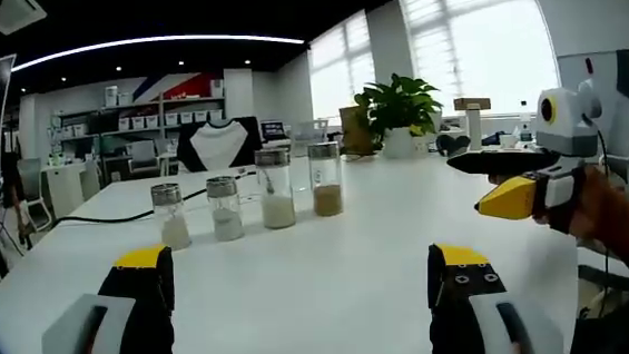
Which piece, right or left, would the seasoning bottle at 271,161 land in if the picture were sliced top to bottom at a point between the potted plant and the seasoning bottle at 271,161?
=> left
If the seasoning bottle at 271,161 is handed over to where the potted plant sits, which way does it travel in the image, right or left?
=> right
If a robot cleared objects in order of distance from the camera, farthest first, would the potted plant be cleared before the seasoning bottle at 271,161?
=> yes
